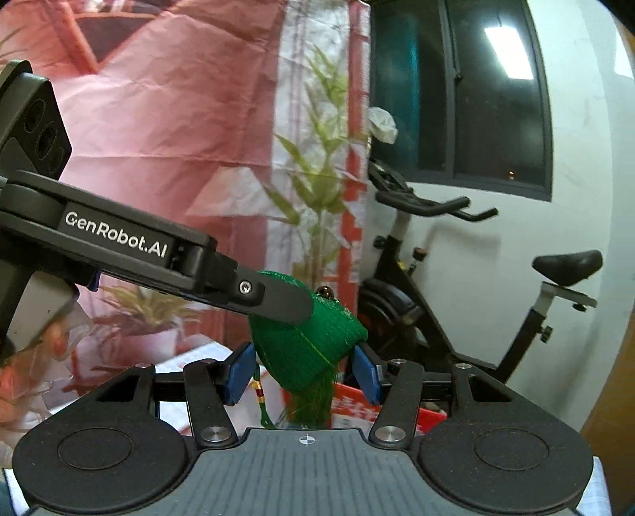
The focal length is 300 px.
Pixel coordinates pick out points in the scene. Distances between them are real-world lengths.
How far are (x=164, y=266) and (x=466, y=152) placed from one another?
143.8 cm

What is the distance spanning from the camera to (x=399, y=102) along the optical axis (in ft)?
4.62

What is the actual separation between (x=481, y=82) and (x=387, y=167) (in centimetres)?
71.1

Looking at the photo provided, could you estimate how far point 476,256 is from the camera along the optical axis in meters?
1.06

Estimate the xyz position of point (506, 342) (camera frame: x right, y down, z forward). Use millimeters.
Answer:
(820, 263, 977)

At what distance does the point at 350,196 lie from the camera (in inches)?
36.76

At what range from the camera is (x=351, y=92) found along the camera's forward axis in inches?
32.68

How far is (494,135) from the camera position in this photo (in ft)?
3.33

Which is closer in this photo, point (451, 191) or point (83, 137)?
point (83, 137)

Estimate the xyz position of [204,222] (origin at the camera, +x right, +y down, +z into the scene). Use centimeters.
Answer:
(-22.9, -12.7, 64.9)

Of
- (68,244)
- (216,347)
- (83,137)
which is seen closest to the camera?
(68,244)

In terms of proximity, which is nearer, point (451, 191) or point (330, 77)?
point (330, 77)

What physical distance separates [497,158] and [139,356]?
1499mm

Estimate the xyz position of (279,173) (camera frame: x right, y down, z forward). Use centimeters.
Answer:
(-6.4, -27.3, 74.7)

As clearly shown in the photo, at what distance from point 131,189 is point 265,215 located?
34.9 cm

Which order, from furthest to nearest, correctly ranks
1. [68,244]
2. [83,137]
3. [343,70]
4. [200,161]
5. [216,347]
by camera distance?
[343,70], [216,347], [200,161], [83,137], [68,244]

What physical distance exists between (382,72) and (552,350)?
1.71 metres

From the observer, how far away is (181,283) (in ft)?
0.30

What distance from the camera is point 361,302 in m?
1.17

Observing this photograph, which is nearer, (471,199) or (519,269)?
(519,269)

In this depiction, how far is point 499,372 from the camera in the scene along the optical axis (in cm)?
77.5

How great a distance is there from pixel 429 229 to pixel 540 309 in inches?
25.49

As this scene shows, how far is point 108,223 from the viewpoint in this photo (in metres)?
0.08
